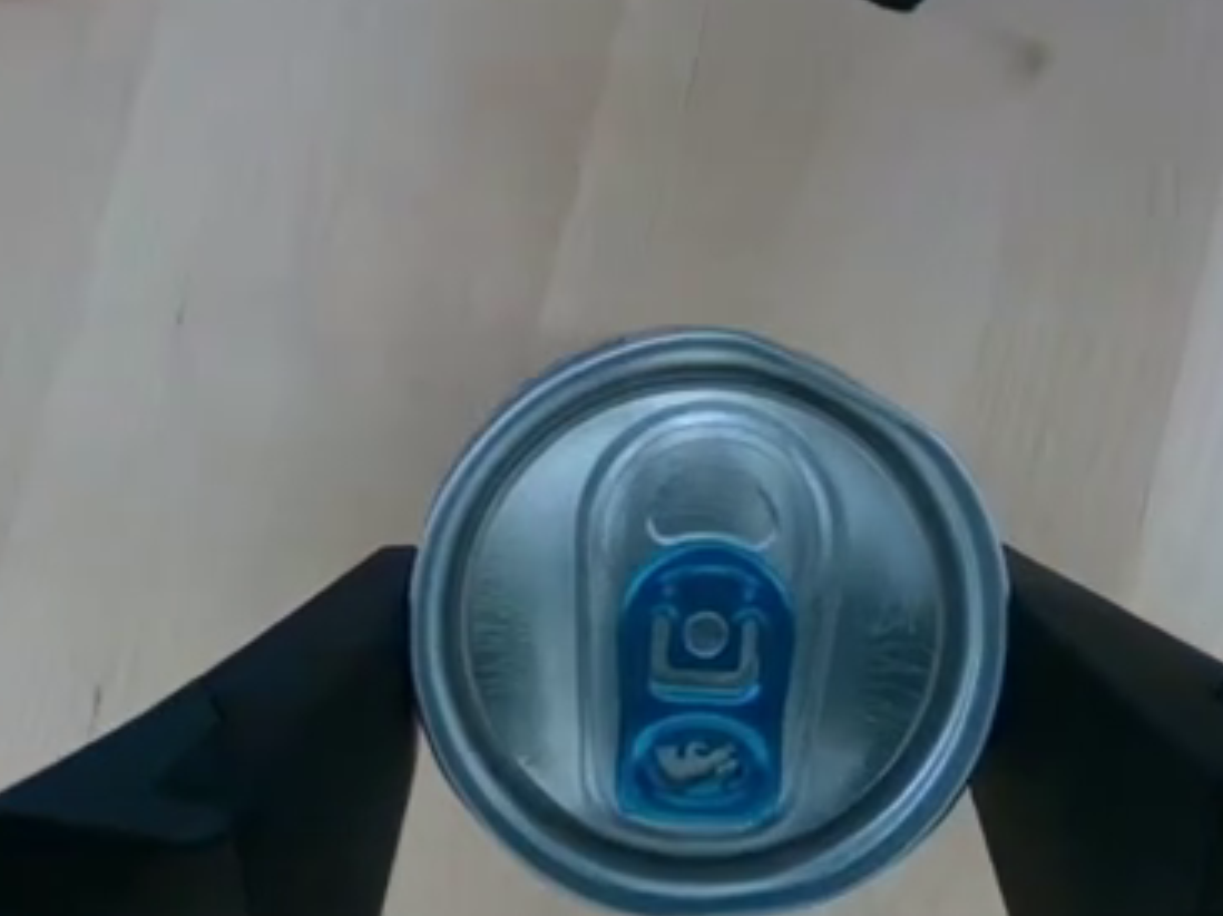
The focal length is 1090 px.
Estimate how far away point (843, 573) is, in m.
0.089
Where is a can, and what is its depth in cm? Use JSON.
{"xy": [713, 569], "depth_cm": 8.8}
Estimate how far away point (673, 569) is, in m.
0.089
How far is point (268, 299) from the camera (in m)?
0.219
